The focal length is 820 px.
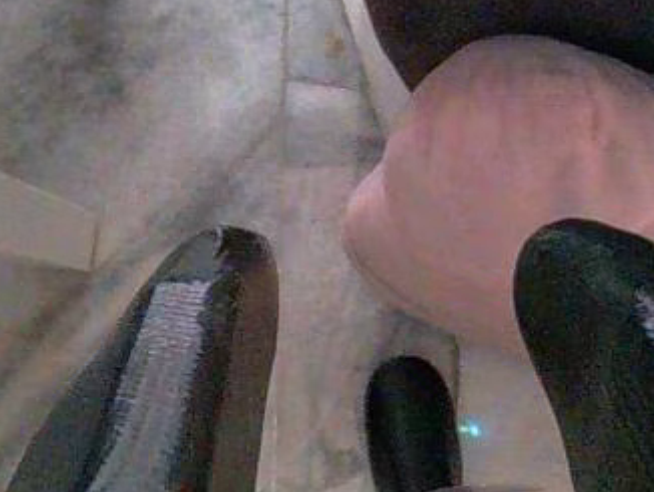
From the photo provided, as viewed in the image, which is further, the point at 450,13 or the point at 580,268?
the point at 450,13

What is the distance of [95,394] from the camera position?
0.066 m

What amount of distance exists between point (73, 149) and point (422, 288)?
1.315 feet

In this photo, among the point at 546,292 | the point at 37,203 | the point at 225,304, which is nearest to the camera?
the point at 225,304

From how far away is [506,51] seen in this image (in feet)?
1.141

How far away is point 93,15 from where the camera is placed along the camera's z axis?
73.5 centimetres

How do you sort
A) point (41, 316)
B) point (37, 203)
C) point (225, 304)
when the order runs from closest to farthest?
point (225, 304) < point (37, 203) < point (41, 316)

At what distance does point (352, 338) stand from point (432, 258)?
280 millimetres

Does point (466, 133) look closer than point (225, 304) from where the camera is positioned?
No

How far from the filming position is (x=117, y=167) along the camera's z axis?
715mm

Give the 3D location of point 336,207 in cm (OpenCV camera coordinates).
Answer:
(0.9, -3.3, 69.7)

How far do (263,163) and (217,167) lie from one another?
0.134 ft

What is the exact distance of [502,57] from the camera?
347 mm

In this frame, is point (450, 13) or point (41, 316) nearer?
point (450, 13)

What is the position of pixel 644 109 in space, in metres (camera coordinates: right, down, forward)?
(0.141, -0.061, 0.351)

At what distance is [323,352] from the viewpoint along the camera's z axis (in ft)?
2.237

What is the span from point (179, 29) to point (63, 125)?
0.135m

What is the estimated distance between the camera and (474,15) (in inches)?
14.03

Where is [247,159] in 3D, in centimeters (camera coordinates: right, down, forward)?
(-6.9, -7.6, 70.8)

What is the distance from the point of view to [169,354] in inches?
2.67

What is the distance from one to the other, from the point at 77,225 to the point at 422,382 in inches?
12.07

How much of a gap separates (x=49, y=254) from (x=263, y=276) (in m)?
0.558

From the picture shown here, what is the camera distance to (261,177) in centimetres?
70.5
